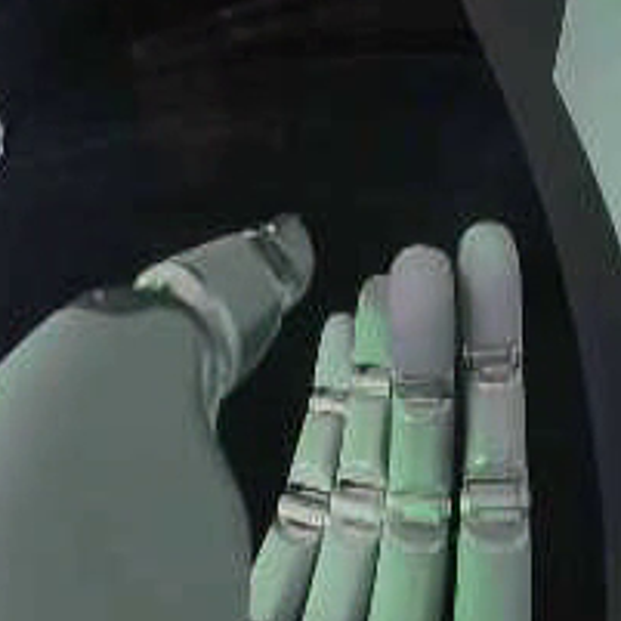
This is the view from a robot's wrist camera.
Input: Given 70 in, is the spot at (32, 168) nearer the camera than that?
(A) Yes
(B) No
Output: A
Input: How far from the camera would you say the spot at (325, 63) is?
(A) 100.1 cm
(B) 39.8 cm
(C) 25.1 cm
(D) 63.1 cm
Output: A
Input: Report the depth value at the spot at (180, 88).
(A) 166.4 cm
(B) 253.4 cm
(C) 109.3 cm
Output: C
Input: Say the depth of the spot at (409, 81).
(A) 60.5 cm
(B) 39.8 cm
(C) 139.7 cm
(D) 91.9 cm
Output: D
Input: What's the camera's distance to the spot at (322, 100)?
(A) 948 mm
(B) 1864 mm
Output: A
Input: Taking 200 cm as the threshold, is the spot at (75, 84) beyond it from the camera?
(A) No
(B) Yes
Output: A
